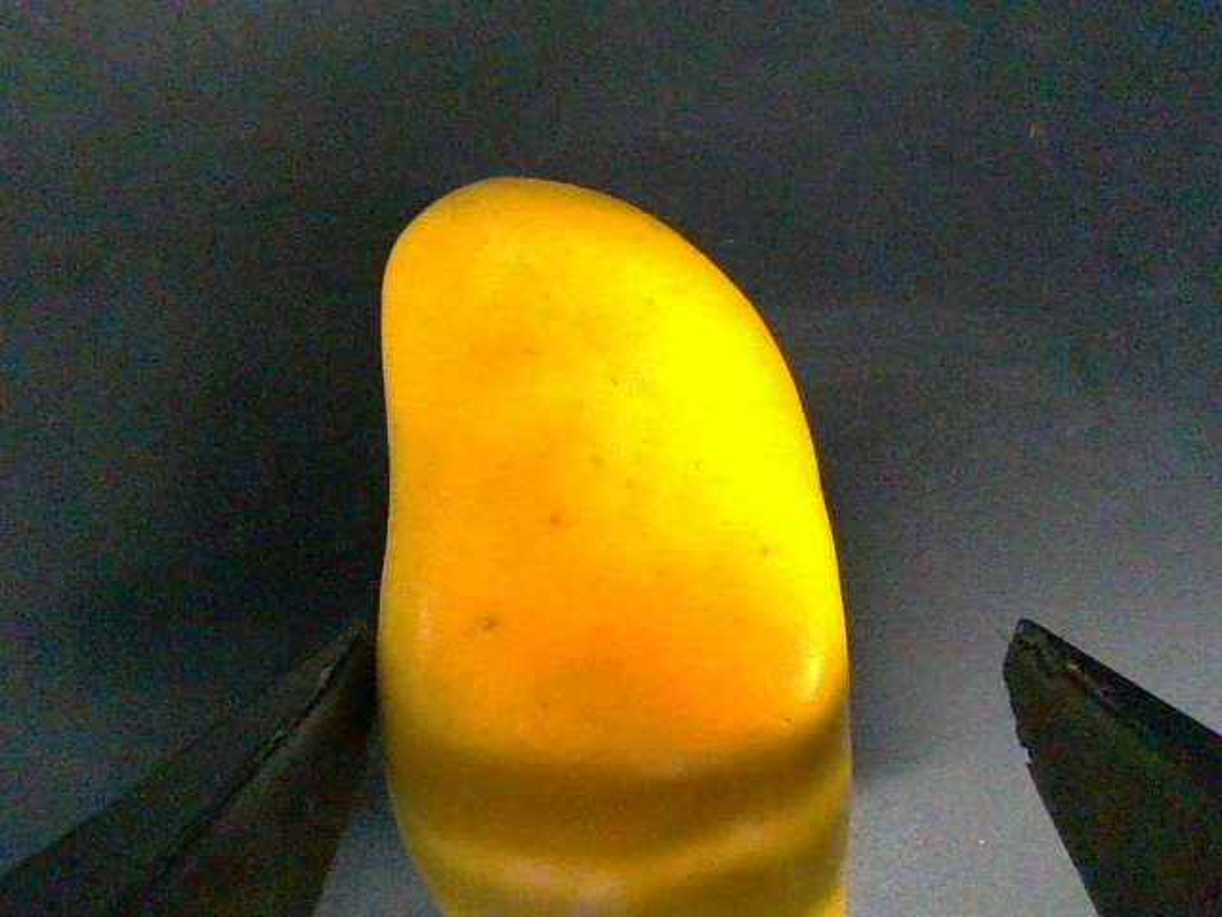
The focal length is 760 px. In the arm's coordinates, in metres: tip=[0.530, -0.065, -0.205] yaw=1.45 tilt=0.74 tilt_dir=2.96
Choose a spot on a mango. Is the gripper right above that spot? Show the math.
Mango: pixel (611, 554)
Spot straight below the gripper: (671, 637)
Error right in the image ≈ -0.009 m
Error up in the image ≈ 0.009 m
Image right, in the arm's axes = (cos(yaw), sin(yaw)) = (cos(1.45), sin(1.45)) = (0.121, 0.993)
Image up, in the arm's axes = (-sin(yaw), cos(yaw)) = (-0.993, 0.121)
Move = error right · image right + error up · image up = -0.009 · (0.121, 0.993) + 0.009 · (-0.993, 0.121) = (-0.010, -0.008) m
Target = tip + move = (0.530, -0.065) + (-0.010, -0.008) = (0.520, -0.073) m
Length of the move = √((-0.010)² + (-0.008)²) = 0.013 m
Lined up (within 0.02 m)? 0.013 < 0.02, so yes
